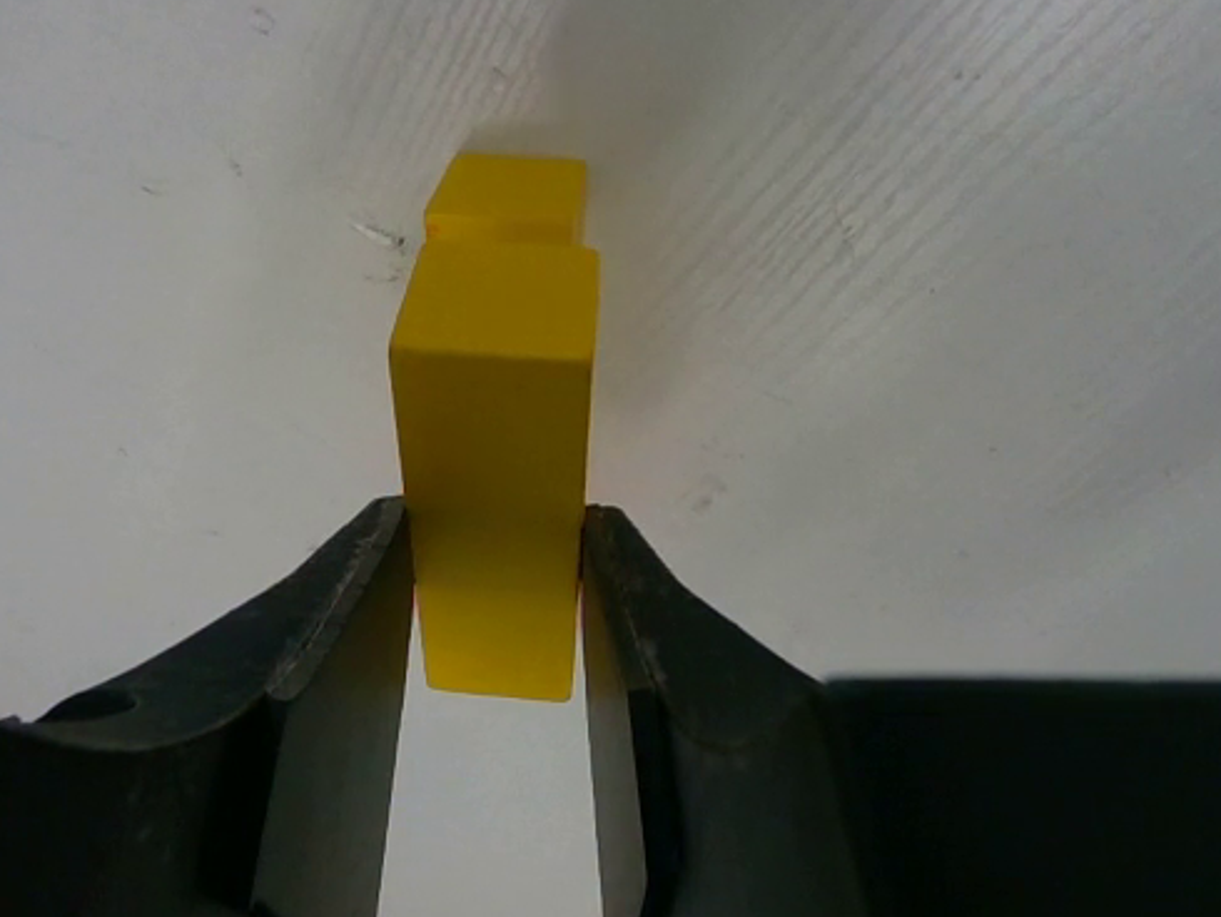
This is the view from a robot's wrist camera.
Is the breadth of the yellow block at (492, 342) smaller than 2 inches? yes
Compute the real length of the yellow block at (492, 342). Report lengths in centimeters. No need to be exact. 9 centimeters
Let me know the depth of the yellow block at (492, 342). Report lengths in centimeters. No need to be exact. 12 centimeters
